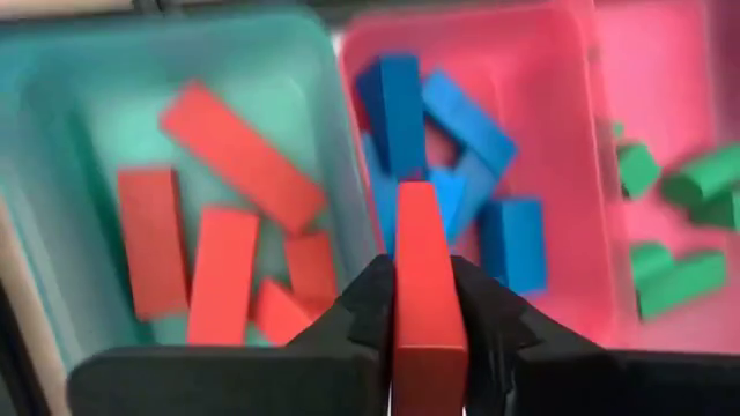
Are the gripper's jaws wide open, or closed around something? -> The gripper is closed around a red block.
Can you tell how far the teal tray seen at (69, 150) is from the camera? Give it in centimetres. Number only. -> 17.0
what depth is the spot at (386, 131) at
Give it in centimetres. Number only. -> 20.8
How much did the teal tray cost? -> I can't tell what the teal tray cost from a photo.
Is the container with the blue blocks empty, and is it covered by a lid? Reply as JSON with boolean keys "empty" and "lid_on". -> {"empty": false, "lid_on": false}
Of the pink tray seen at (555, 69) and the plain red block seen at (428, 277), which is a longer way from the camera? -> pink tray
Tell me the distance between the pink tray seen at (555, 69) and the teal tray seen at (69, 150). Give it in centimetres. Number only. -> 24.7
